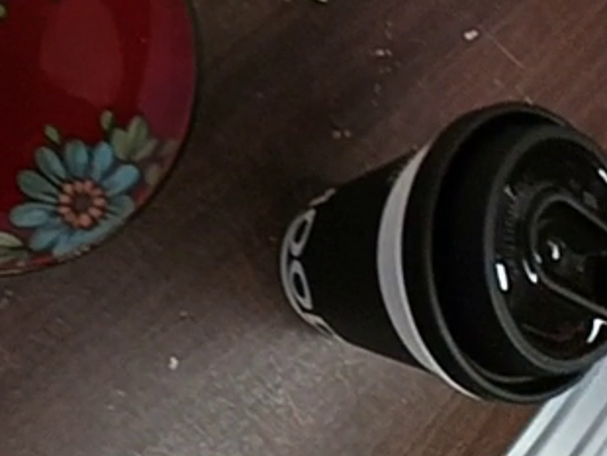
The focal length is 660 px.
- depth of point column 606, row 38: 38.6 centimetres
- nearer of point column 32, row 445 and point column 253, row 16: point column 32, row 445
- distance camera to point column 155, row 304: 25.0 centimetres
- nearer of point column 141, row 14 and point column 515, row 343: point column 515, row 343
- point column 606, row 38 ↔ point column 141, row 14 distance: 30.1 centimetres
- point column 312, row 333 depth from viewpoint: 27.9 centimetres
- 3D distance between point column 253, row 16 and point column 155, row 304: 13.0 centimetres
